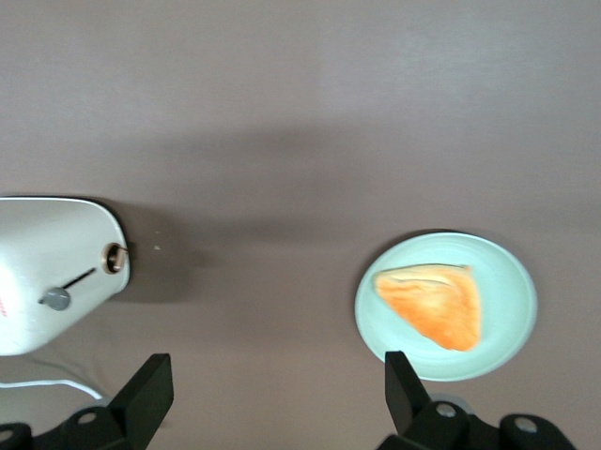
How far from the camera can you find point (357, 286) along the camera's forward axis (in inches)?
17.82

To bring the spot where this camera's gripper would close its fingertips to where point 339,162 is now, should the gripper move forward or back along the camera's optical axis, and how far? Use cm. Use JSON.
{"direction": "forward", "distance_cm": 25.4}

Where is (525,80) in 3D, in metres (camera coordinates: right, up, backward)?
(0.220, 0.145, -0.357)

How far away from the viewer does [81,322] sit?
0.540 m

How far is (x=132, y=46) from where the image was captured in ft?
1.322

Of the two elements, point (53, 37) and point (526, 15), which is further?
point (53, 37)

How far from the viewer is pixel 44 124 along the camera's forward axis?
1.470ft

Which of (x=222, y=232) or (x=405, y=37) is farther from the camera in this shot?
(x=222, y=232)

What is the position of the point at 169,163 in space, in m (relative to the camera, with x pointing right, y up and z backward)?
(-0.165, 0.076, -0.440)

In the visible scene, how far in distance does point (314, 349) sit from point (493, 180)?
0.307m

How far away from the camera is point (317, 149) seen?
0.408 m

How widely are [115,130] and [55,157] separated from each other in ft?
0.316

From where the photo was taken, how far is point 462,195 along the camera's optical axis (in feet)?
1.313

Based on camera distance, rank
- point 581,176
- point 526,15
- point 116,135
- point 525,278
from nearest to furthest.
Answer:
1. point 526,15
2. point 581,176
3. point 525,278
4. point 116,135

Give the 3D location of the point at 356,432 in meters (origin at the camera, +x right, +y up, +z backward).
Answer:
(0.076, -0.304, -0.526)

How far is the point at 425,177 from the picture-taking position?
0.400 m

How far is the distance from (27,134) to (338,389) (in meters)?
0.532

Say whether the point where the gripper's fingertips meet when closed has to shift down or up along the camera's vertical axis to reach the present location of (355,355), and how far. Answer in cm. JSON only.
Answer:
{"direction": "down", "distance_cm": 12.2}

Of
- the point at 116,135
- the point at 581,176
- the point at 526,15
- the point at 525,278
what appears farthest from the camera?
the point at 116,135

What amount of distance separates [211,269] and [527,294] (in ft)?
1.259

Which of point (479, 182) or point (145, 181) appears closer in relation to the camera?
point (479, 182)

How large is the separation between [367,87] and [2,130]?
18.16 inches

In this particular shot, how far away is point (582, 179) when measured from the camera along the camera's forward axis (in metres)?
0.377

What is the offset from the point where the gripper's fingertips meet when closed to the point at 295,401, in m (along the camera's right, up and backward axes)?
(-0.004, -0.204, -0.370)

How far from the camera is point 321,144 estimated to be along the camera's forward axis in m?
0.406

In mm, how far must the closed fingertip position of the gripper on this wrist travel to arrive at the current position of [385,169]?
292

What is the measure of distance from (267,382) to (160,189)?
1.015ft
